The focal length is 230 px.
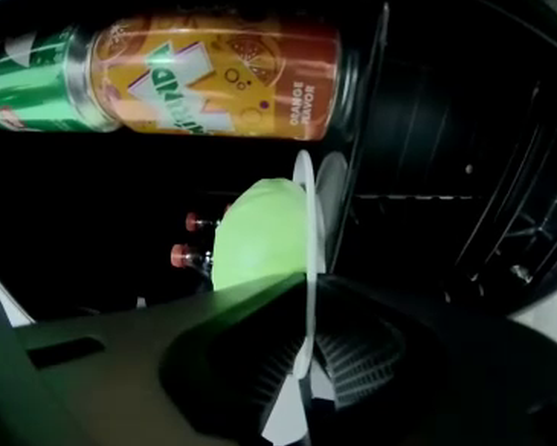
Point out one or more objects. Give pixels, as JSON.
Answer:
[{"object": "open fridge", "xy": [493, 159]}, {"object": "drink cans", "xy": [203, 77]}]

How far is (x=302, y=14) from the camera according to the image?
7.2 centimetres

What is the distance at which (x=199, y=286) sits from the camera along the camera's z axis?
0.33 metres

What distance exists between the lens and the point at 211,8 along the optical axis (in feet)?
0.23

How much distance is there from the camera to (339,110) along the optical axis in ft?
0.30
